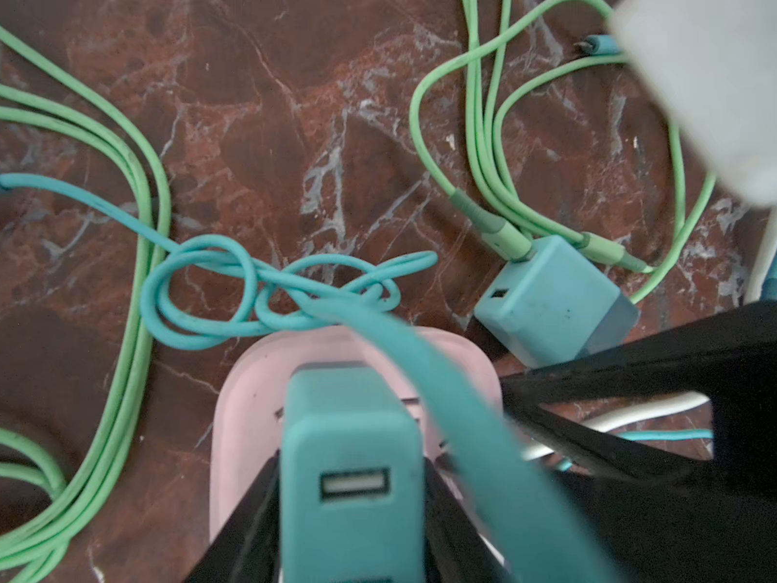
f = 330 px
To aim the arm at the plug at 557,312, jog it 3 inches right and 1 inch up.
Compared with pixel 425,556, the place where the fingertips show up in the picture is higher.
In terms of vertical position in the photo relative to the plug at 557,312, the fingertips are further down.
